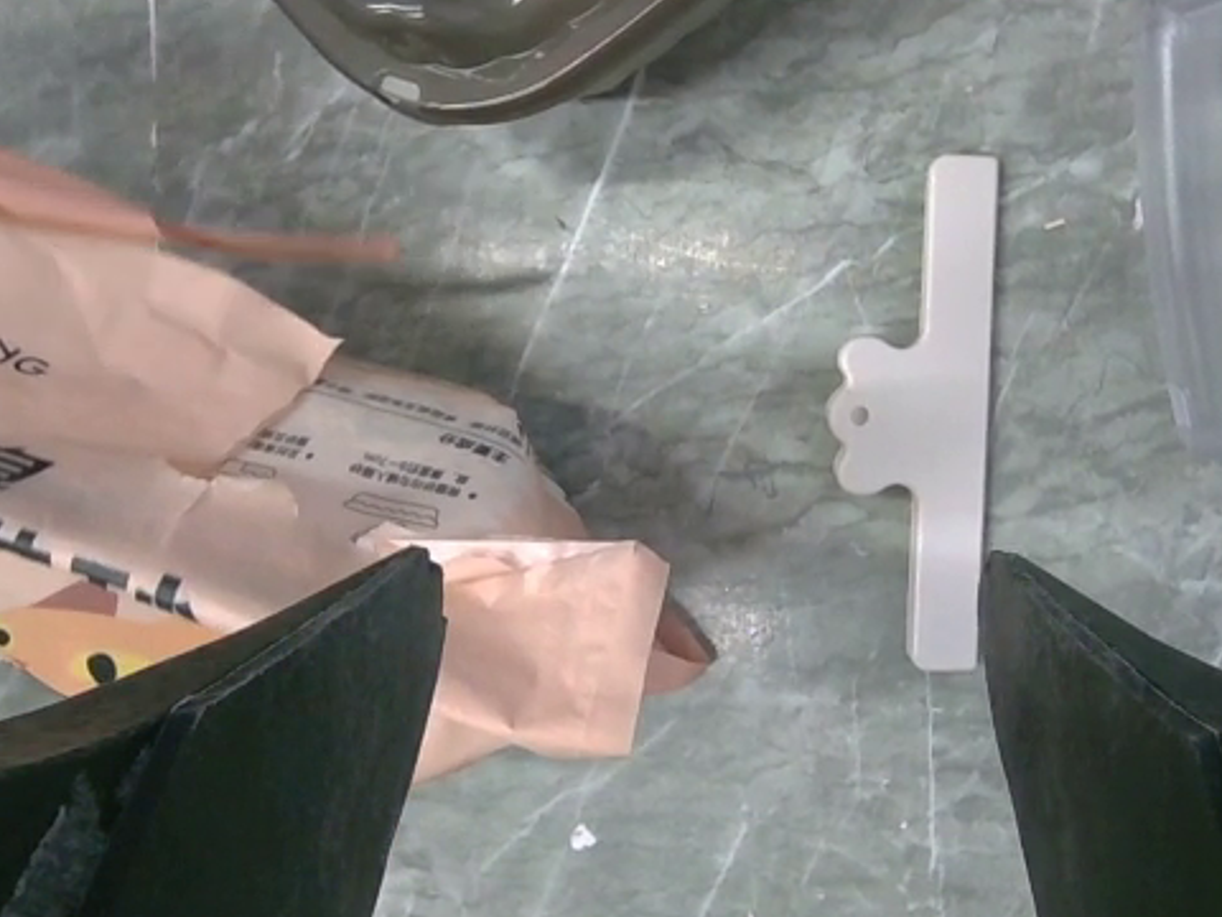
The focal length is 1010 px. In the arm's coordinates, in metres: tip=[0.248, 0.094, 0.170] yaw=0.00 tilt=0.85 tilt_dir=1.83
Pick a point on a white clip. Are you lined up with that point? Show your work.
White clip: at (910, 413)
Where the gripper would land, going straight down: (877, 476)
Offset right in the picture ≈ 0.009 m
Offset up in the picture ≈ 0.019 m
Picture right, in the arm's axes = (cos(yaw), sin(yaw)) = (cos(0.00), sin(0.00)) = (1.000, 0.000)
Picture up, in the arm's axes = (-sin(yaw), cos(yaw)) = (0.000, 1.000)
Move = offset right · picture right + offset up · picture up = 0.009 · (1.000, 0.000) + 0.019 · (0.000, 1.000) = (0.009, 0.019) m
Goal = tip + move = (0.248, 0.094) + (0.009, 0.019) = (0.257, 0.113) m
Distance to move = √(0.009² + 0.019²) = 0.021 m
Lined up (within 0.02 m)? 0.021 ≥ 0.02, so no
